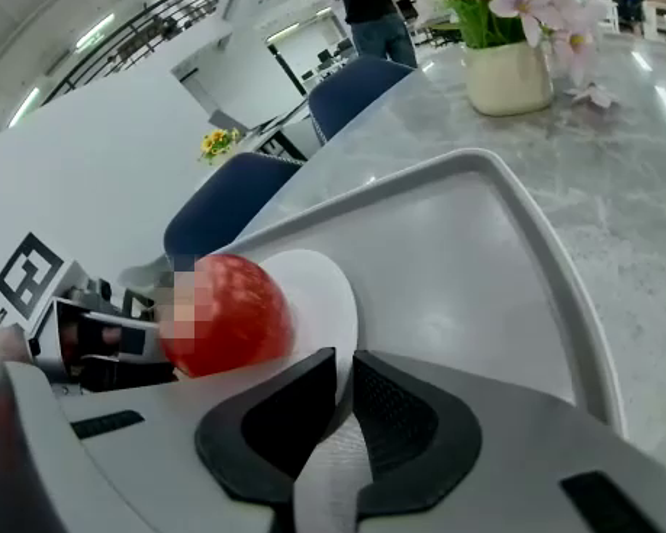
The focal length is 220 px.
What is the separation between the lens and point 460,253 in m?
0.12

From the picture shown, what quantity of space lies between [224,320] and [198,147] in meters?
2.69

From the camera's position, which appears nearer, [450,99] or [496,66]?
[496,66]

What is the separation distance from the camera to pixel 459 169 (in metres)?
0.15

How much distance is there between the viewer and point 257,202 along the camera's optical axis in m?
0.44

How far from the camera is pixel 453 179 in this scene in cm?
15.3

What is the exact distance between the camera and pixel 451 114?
0.745 ft

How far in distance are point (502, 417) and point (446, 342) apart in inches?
1.81

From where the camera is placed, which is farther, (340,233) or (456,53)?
(456,53)

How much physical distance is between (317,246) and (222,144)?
981mm

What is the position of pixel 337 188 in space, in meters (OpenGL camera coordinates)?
(0.005, 0.100, -0.267)

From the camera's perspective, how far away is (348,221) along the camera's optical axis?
197mm

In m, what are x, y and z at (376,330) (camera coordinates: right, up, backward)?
(0.026, -0.039, -0.132)

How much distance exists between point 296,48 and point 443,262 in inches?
243.32

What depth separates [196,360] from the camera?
0.12m

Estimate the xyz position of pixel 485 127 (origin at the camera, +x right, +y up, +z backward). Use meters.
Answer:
(0.170, 0.152, -0.184)

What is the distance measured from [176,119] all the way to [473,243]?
2.85m

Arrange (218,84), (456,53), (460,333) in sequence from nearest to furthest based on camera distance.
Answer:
(460,333) → (456,53) → (218,84)

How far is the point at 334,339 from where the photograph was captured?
13.6cm

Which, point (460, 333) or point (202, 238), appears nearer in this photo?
point (460, 333)

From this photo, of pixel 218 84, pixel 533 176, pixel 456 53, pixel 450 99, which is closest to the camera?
pixel 533 176

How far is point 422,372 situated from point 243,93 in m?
5.30

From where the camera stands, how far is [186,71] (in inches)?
108.68
